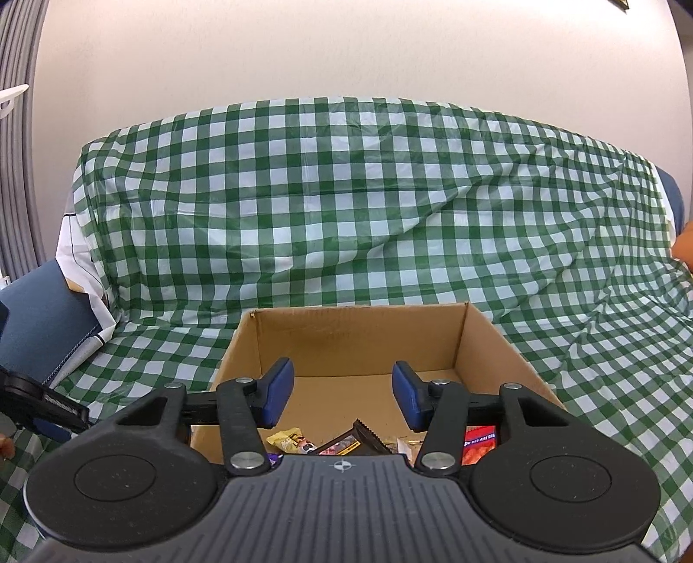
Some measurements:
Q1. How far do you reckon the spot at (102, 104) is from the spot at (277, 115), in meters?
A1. 0.561 meters

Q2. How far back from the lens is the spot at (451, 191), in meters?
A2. 0.609 meters

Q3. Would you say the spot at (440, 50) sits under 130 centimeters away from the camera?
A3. Yes

